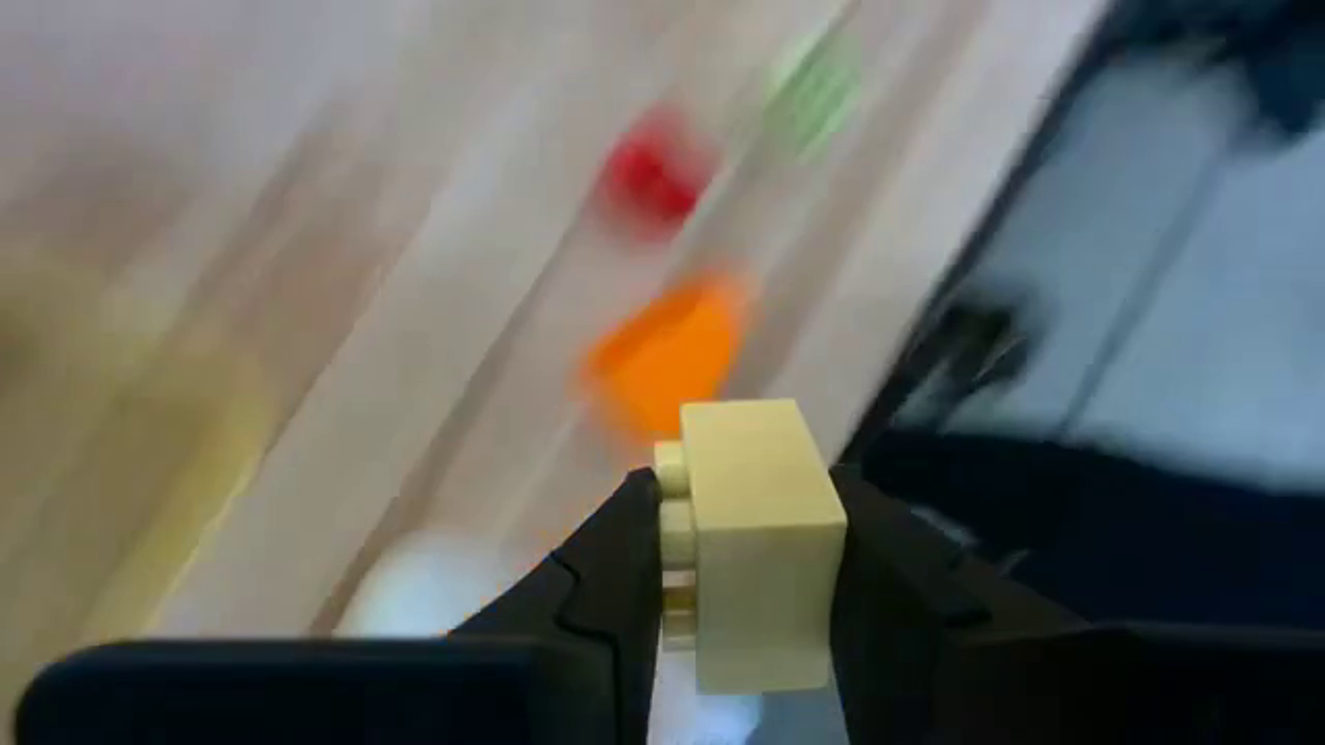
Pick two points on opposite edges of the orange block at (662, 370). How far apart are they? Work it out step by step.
Physical size ≈ 6.7 cm
Endpoints: (605, 413), (744, 309)
Size in the image = √((744 − 605)² + (413 − 309)²) = 174 px
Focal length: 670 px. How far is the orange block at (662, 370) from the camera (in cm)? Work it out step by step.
Depth = focal length × physical size ÷ size in the image = 670 × 6.7 ÷ 174 = 25.8 cm
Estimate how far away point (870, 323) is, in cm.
34.0
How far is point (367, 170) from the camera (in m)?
0.21
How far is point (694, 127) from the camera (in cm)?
26.7
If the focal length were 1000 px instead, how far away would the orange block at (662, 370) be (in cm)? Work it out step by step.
Depth = focal length × physical size ÷ size in the image = 1000 × 6.7 ÷ 174 = 38.5 cm
